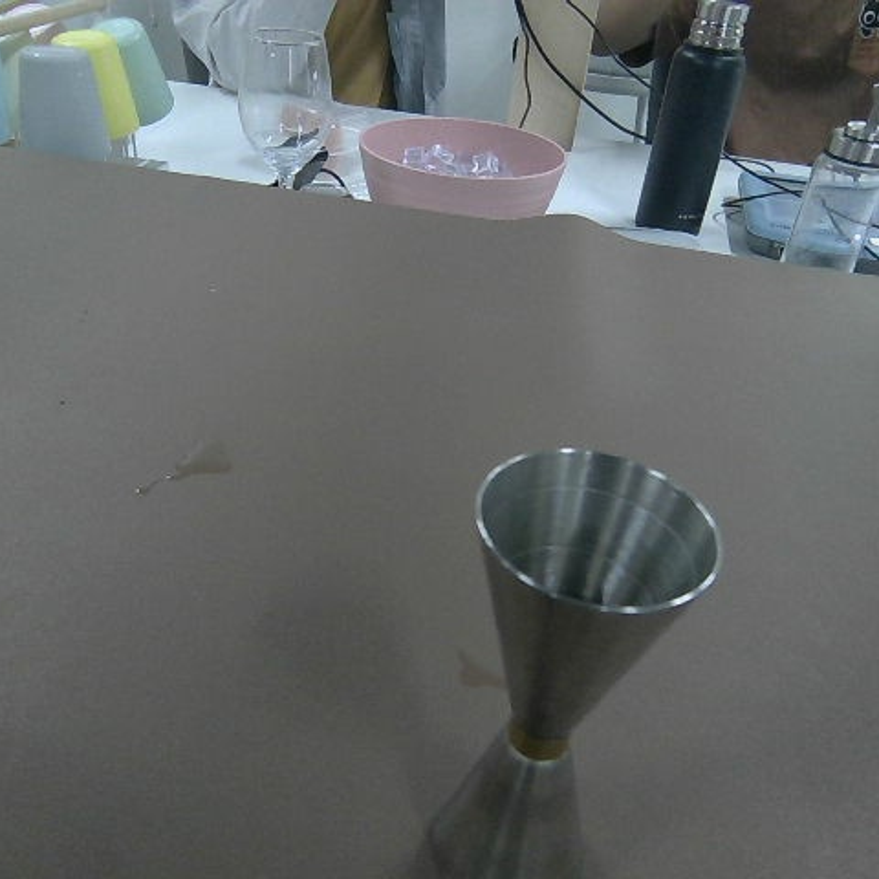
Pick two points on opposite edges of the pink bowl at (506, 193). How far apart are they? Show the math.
True size ≈ 17.7 cm
Edge pixels: (361, 154), (559, 178)
Apparent size = √((559 - 361)² + (178 - 154)²) = 199 px
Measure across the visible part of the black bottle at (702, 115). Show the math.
True size ≈ 6.8 cm
Edge pixels: (662, 107), (730, 122)
Apparent size = √((730 - 662)² + (122 - 107)²) = 70 px
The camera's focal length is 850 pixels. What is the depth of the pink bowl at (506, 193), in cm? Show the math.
Depth = focal length · true size / apparent size = 850 · 17.7 / 199 = 75.6 cm
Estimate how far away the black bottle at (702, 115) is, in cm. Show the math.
Depth = focal length · true size / apparent size = 850 · 6.8 / 70 = 82.6 cm
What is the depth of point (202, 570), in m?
0.308
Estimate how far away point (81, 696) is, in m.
0.260
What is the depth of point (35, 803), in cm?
23.0
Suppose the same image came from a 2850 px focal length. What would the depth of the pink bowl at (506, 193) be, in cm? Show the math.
Depth = focal length · true size / apparent size = 2850 · 17.7 / 199 = 253.5 cm
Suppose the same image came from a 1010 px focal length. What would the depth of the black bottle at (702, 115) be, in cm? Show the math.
Depth = focal length · true size / apparent size = 1010 · 6.8 / 70 = 98.1 cm
